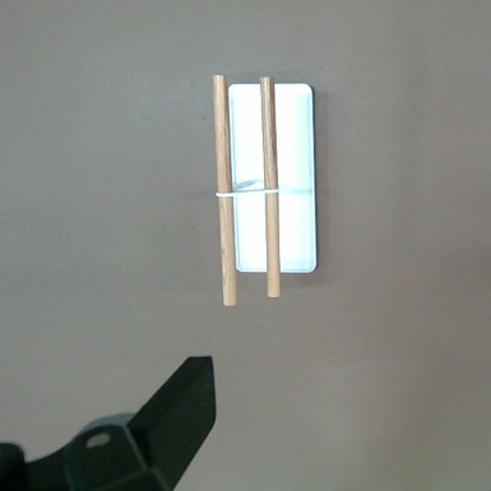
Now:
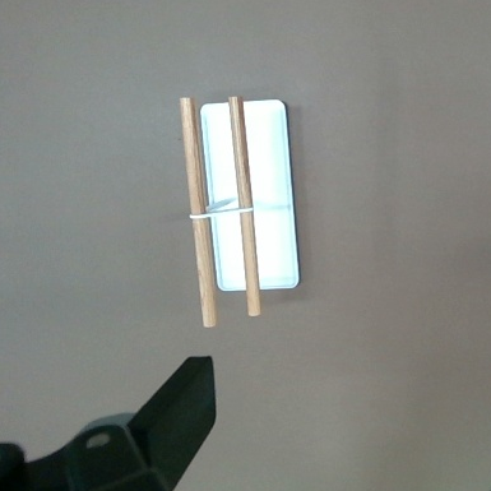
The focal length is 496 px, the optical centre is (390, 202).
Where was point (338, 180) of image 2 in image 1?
[361, 167]
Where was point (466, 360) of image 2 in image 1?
[478, 352]
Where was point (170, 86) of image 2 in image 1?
[198, 64]
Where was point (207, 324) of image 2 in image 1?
[227, 303]
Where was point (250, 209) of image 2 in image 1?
[276, 191]
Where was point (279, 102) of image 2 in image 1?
[307, 86]
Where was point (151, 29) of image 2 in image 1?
[182, 7]
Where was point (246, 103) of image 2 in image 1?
[277, 85]
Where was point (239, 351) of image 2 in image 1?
[253, 332]
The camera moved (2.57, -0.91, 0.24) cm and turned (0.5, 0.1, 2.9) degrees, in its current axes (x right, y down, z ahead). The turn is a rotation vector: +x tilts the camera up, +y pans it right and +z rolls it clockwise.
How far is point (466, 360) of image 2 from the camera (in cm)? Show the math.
In image 1: (478, 352)
Lens distortion: small
With the camera's turn undone = (478, 352) rotated by (-0.5, -0.1, -2.9) degrees = (485, 352)
Disparity in x = 485 − 466 = 19 px
Pixels from centre = 485 − 390 = 95 px
Depth = (focal length × move right − pixels from centre × move ahead) ÷ disparity = (496 × 2.57 − 95 × 0.24) ÷ 19 = (1274.72 − 22.8) ÷ 19 = 1251.92 ÷ 19 = 65.9 cm
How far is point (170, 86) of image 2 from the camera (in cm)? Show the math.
In image 1: (198, 64)
Lens distortion: small
With the camera's turn undone = (198, 64) rotated by (-0.5, -0.1, -2.9) degrees = (191, 78)
Disparity in x = 191 − 170 = 21 px
Pixels from centre = 191 − 390 = -199 px
Depth = (focal length × move right − pixels from centre × move ahead) ÷ disparity = (496 × 2.57 − (-199) × 0.24) ÷ 21 = (1274.72 − (-47.76)) ÷ 21 = 1322.48 ÷ 21 = 63.0 cm
